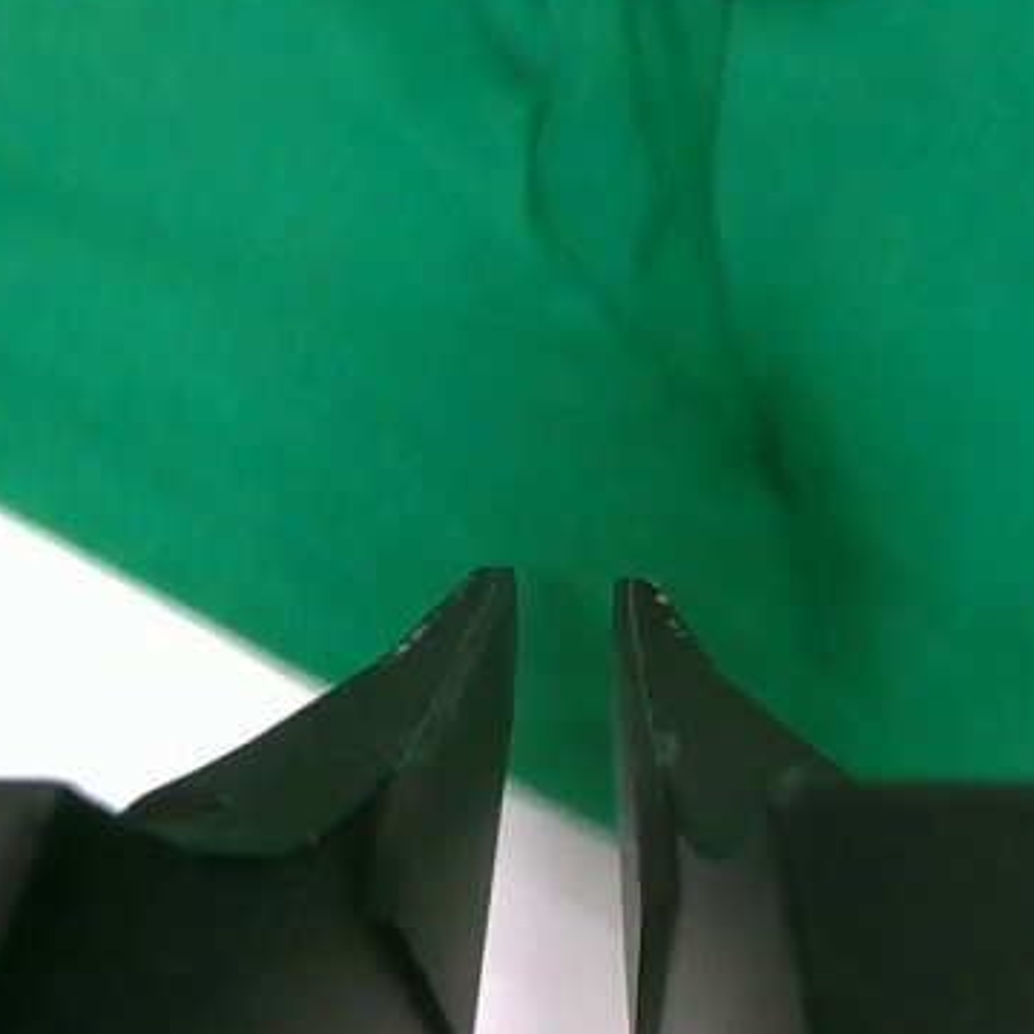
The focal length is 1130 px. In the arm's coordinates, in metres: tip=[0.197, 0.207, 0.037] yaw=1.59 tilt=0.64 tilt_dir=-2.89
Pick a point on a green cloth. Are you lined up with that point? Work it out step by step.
Green cloth: at (934, 225)
Spot straight below the gripper: (589, 559)
Gap right in the picture ~ 0.045 m
Gap up in the picture ~ 0.049 m
Picture right, in the arm's axes = (cos(yaw), sin(yaw)) = (cos(1.59), sin(1.59)) = (-0.019, 1.000)
Picture up, in the arm's axes = (-sin(yaw), cos(yaw)) = (-1.000, -0.019)
Move = gap right * picture right + gap up * picture up = 0.045 * (-0.019, 1.000) + 0.049 * (-1.000, -0.019) = (-0.050, 0.044) m
New position = tip + move = (0.197, 0.207) + (-0.050, 0.044) = (0.147, 0.251) m
Length of the move = sqrt((-0.050)**2 + 0.044**2) = 0.067 m
Lined up (within 0.02 m)? 0.067 >= 0.02, so no
